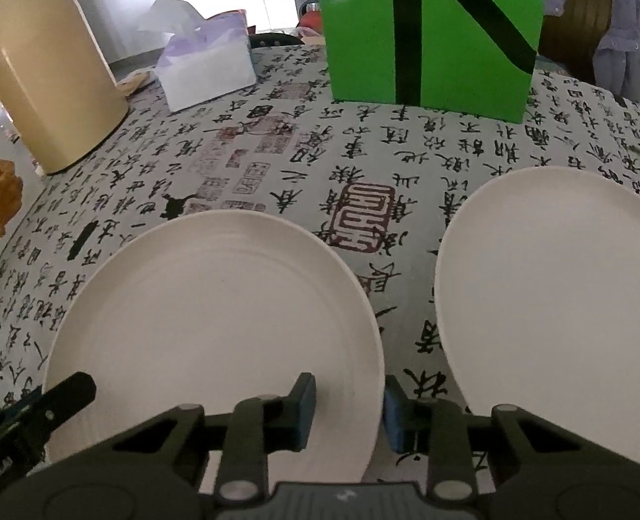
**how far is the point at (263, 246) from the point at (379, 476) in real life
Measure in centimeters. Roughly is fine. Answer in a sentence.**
The distance from the point at (379, 476) to the point at (263, 246) is 14 centimeters.

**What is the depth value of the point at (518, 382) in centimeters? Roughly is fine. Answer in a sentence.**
From where the picture was taken, the point at (518, 382) is about 16 centimeters away.

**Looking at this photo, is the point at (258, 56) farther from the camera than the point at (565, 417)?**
yes

